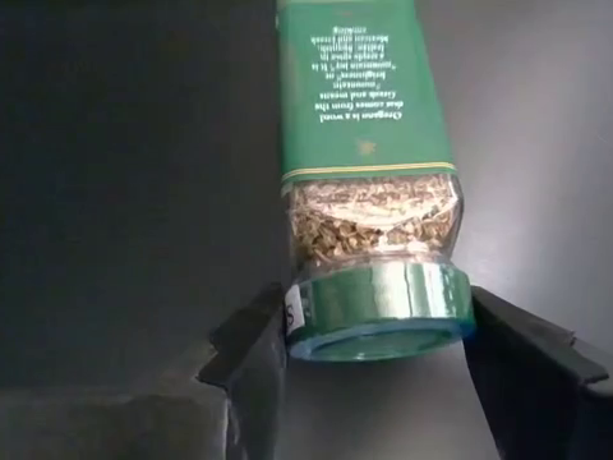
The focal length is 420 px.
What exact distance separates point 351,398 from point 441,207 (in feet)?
0.28

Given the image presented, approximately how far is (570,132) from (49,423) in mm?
179

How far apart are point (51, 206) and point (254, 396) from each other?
13.8cm

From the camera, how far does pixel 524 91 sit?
15.9 centimetres

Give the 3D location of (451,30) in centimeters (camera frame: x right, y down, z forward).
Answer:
(6.1, -8.3, 16.8)

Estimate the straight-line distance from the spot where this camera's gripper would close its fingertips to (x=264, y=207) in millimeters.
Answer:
70

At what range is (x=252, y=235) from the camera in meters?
0.16

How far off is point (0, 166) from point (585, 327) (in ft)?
0.78

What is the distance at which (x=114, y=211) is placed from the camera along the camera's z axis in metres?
0.17

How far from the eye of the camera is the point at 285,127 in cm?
9.9

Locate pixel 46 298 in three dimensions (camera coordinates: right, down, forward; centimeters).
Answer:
(-9.9, 2.6, 16.5)

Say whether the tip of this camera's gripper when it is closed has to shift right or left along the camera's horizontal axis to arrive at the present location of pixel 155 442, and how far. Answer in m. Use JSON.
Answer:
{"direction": "left", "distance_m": 0.035}

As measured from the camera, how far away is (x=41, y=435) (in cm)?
3.8

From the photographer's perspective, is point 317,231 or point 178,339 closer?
point 317,231

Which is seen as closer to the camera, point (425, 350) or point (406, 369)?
point (425, 350)

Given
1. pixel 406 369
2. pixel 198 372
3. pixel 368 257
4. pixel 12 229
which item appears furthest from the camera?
pixel 12 229

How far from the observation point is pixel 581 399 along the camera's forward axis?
0.184 feet

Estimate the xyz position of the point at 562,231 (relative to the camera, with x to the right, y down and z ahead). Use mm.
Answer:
(95, 1, 145)

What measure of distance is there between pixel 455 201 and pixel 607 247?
94 millimetres

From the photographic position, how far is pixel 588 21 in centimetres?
16.1

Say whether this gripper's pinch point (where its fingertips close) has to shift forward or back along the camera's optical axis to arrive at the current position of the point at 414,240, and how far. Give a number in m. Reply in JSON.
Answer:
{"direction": "back", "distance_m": 0.022}

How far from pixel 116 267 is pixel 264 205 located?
62 millimetres

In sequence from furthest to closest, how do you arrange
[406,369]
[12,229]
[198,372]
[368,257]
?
[12,229] → [406,369] → [368,257] → [198,372]

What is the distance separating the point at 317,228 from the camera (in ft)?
0.29

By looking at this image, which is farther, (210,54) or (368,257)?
(210,54)

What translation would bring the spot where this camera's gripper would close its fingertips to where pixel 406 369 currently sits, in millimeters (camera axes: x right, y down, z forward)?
(16, 30, 34)

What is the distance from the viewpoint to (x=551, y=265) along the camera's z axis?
0.14 meters
